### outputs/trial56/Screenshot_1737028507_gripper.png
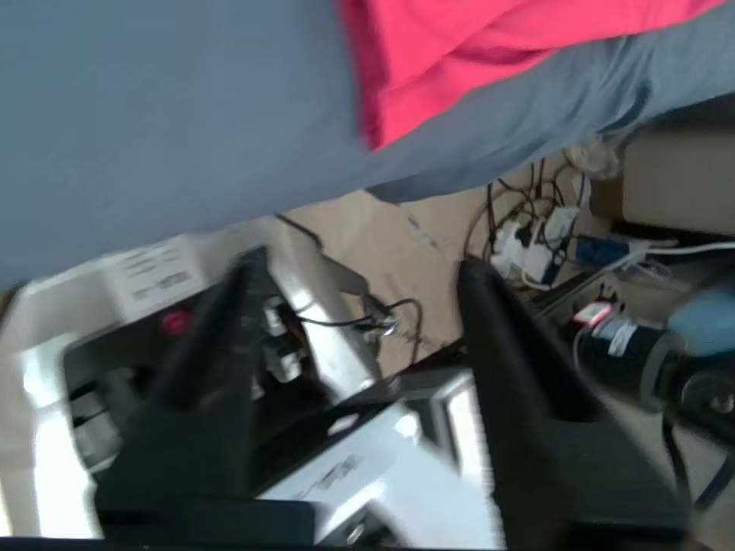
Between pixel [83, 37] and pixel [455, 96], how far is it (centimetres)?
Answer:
21
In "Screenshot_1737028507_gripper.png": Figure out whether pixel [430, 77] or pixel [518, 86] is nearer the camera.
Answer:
pixel [430, 77]
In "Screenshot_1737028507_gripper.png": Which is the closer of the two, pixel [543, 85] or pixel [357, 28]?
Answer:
pixel [357, 28]
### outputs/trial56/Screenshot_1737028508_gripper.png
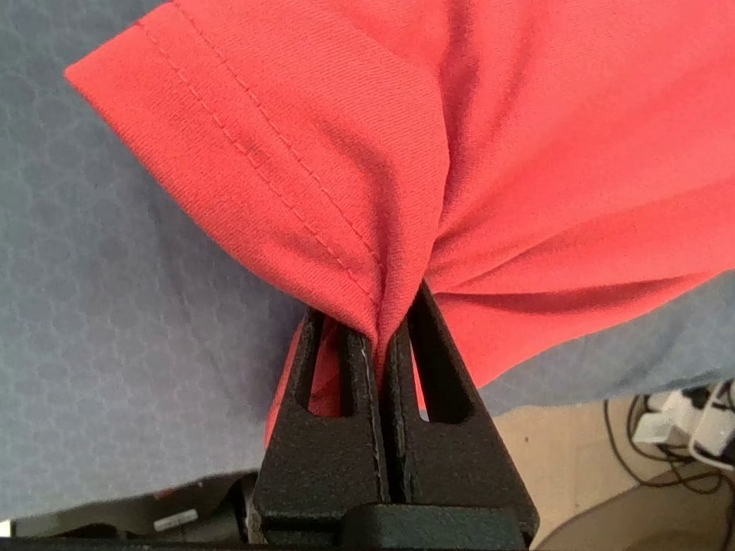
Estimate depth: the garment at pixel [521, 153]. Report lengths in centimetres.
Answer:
13
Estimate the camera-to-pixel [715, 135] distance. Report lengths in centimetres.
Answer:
15
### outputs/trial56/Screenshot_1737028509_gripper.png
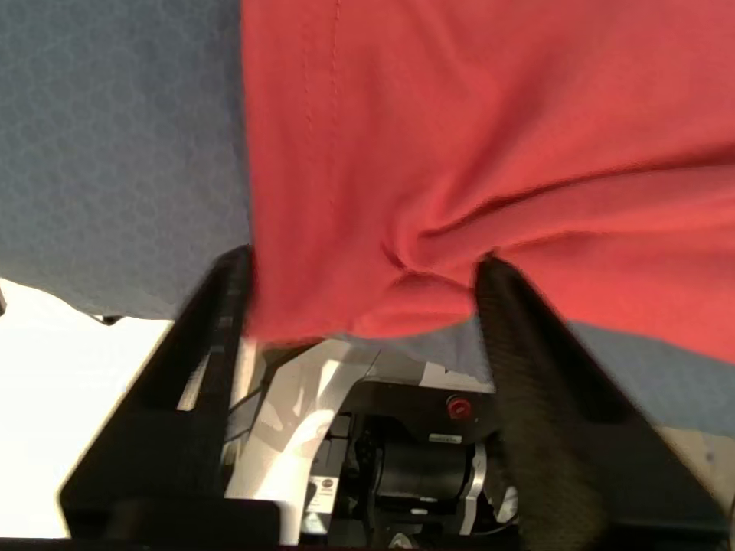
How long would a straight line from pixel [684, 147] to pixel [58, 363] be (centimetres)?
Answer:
79
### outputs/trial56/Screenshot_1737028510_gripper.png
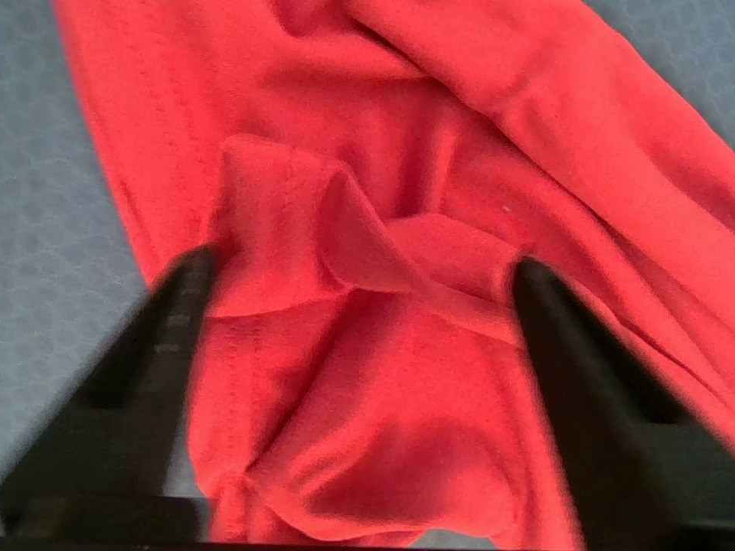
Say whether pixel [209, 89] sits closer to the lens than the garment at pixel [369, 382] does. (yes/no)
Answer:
yes
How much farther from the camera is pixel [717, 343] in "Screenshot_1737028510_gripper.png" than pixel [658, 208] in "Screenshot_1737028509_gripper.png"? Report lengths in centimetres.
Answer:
3
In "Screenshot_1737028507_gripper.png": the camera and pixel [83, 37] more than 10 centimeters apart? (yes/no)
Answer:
yes
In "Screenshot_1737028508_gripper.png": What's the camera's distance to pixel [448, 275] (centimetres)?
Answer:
14
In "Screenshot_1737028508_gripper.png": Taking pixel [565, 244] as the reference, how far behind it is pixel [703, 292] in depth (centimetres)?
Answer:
6
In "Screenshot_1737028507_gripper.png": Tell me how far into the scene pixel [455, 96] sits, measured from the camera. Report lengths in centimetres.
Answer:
32
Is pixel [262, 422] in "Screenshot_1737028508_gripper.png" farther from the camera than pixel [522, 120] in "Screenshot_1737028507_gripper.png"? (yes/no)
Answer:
no
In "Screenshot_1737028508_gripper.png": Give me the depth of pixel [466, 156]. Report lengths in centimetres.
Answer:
13
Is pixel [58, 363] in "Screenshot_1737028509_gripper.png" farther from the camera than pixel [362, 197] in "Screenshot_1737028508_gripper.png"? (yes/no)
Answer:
yes
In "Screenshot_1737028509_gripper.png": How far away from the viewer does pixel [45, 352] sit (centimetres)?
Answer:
68
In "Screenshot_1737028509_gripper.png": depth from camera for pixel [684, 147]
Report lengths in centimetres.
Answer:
16
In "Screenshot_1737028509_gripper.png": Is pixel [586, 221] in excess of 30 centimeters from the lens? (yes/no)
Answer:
no
